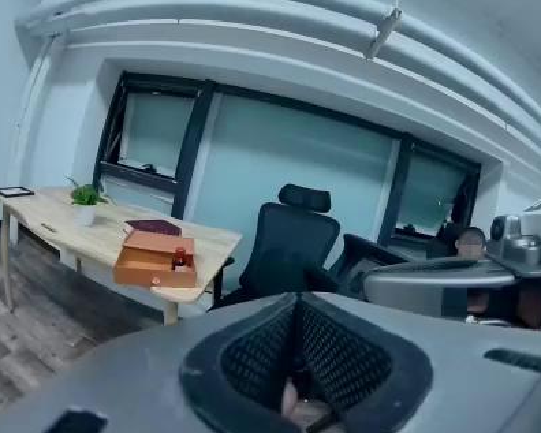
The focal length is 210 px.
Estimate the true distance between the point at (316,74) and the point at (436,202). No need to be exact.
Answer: about 1702 millimeters
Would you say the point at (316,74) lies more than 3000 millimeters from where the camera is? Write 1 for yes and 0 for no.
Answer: 0
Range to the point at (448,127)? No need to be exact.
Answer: about 1135 millimeters
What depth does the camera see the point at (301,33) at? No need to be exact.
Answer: about 914 millimeters
